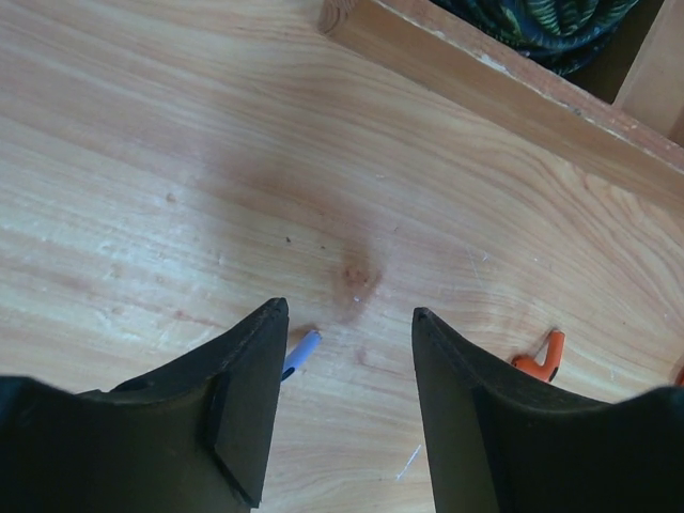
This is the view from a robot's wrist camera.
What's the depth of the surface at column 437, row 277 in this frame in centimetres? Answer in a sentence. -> The distance between the lens and the surface at column 437, row 277 is 18.0cm.
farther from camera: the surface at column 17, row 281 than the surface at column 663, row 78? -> No.
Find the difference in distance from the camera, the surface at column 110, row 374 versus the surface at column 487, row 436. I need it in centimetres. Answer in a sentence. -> The surface at column 110, row 374 is more remote from the camera than the surface at column 487, row 436 by 9.8cm.
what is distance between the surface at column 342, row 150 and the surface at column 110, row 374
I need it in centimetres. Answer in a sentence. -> Between the surface at column 342, row 150 and the surface at column 110, row 374, the distance is 12.6cm.
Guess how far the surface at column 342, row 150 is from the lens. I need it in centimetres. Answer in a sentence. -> The surface at column 342, row 150 is at a depth of 15.8cm.
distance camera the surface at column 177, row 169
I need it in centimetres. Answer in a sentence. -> From the viewpoint of this photo, the surface at column 177, row 169 is 14.8cm away.
